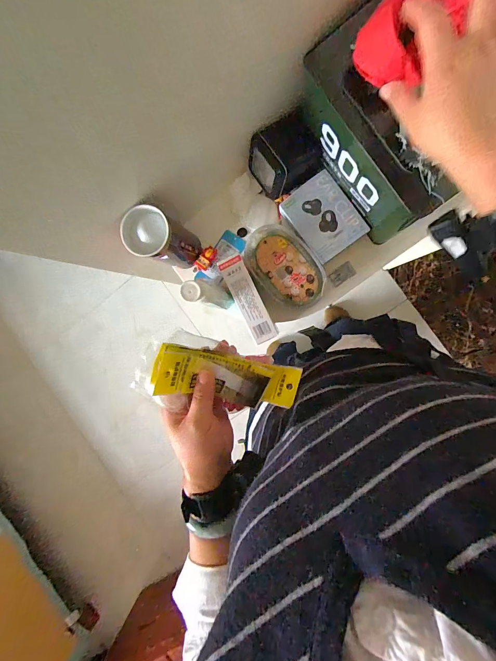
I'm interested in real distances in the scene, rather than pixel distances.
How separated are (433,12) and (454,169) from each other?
0.399 ft

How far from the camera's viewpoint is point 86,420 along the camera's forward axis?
155.6 cm

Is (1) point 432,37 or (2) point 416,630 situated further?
(1) point 432,37

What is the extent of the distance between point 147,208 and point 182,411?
275 mm

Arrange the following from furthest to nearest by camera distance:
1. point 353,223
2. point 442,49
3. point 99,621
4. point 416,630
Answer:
point 99,621
point 353,223
point 442,49
point 416,630

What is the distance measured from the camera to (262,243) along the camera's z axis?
51.5 centimetres

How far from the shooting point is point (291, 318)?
0.52 meters

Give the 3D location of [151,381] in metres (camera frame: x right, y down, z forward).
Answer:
(-0.091, 0.048, 0.292)

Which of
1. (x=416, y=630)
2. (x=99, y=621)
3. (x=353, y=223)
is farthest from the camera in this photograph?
(x=99, y=621)

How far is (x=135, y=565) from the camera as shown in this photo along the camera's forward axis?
1.63 meters

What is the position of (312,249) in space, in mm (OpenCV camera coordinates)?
(105, -132, 503)

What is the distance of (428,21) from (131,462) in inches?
74.64

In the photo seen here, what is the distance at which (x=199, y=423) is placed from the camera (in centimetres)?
30.3

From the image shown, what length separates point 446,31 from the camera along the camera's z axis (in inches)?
9.85

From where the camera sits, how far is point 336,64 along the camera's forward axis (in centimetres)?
39.5

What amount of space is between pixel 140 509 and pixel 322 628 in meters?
1.82

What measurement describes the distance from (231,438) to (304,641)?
0.670 feet

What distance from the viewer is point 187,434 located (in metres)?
0.30

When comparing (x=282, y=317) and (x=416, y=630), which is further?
(x=282, y=317)

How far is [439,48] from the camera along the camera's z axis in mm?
254

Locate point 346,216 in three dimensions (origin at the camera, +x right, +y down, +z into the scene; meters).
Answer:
(0.155, -0.180, 0.491)

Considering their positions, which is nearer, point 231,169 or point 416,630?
point 416,630

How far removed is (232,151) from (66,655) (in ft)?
6.50
